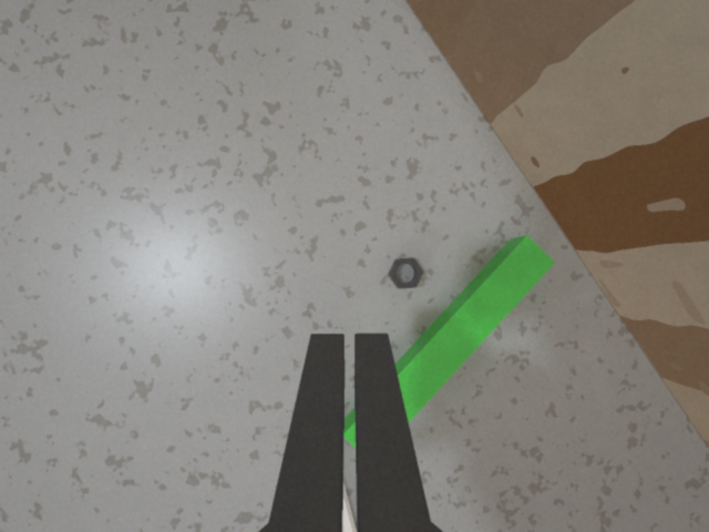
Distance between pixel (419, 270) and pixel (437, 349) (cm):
4 cm
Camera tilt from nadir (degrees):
4 degrees
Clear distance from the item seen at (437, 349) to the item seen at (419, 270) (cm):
2 cm
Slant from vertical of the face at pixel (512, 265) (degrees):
90 degrees
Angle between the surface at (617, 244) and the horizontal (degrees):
90 degrees
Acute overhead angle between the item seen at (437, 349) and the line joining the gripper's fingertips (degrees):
46 degrees
